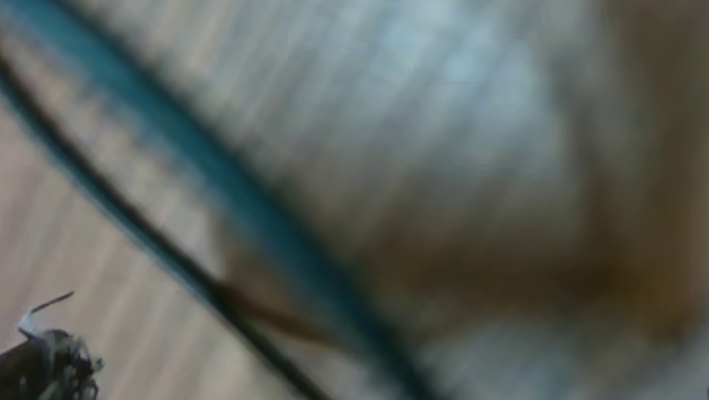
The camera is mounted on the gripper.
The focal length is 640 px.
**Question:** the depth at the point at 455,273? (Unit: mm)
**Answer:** 116

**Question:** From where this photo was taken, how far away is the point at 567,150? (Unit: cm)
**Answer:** 10.3

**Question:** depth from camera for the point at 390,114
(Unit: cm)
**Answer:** 11.2

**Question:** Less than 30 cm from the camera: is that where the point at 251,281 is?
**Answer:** Yes.

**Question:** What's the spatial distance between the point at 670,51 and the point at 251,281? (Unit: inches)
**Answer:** 3.5

